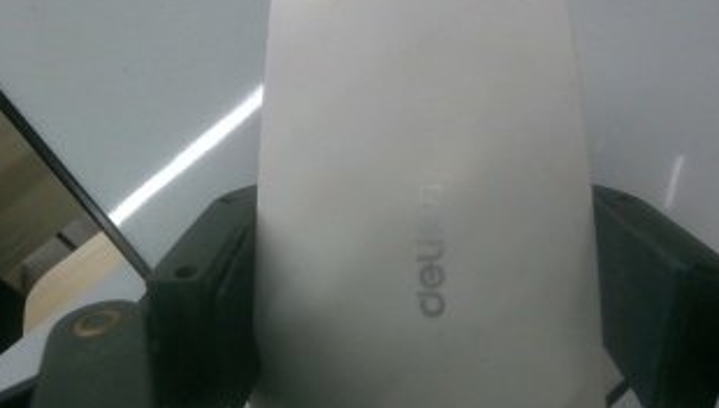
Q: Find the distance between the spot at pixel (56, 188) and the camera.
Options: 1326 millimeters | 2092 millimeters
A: 1326 millimeters
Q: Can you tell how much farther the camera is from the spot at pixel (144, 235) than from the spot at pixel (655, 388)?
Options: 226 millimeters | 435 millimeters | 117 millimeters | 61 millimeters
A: 61 millimeters
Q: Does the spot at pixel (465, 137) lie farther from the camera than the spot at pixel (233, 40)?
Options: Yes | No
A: No
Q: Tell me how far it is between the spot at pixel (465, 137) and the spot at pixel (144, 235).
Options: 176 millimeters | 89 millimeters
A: 89 millimeters
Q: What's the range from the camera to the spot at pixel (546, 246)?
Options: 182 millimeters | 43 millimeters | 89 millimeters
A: 89 millimeters
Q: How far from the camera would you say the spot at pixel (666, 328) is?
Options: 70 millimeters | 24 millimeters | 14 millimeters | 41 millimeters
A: 70 millimeters
